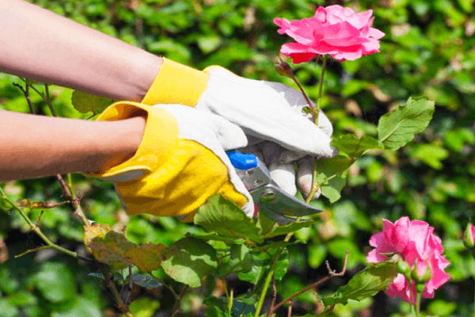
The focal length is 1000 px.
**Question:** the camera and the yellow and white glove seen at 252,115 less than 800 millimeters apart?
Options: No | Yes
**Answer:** No

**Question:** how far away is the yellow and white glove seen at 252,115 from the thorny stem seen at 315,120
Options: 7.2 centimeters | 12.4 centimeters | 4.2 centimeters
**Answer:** 7.2 centimeters

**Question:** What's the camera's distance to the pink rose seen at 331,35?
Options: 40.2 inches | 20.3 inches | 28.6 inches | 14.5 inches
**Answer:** 40.2 inches

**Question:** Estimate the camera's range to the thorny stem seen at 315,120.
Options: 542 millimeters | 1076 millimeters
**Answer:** 1076 millimeters

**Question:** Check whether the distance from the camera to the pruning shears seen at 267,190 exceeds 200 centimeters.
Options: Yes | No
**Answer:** No

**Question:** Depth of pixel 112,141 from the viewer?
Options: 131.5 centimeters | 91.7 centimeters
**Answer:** 91.7 centimeters

